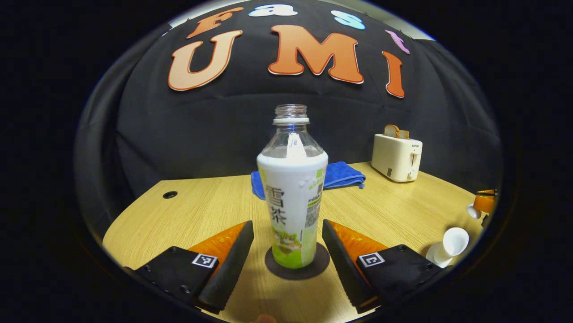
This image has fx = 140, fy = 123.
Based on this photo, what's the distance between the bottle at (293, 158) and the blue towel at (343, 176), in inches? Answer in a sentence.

The bottle at (293, 158) and the blue towel at (343, 176) sit about 13.0 in from each other.

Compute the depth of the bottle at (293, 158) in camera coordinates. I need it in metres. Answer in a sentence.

The camera is separated from the bottle at (293, 158) by 0.087 m.

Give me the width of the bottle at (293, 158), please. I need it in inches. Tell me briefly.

The true width of the bottle at (293, 158) is 1.7 in.

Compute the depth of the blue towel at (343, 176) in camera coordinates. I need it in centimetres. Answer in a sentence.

The blue towel at (343, 176) lies at roughly 37.6 cm from the camera.

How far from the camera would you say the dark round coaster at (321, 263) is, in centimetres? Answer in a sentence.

From the viewpoint of this photo, the dark round coaster at (321, 263) is 13.4 cm away.

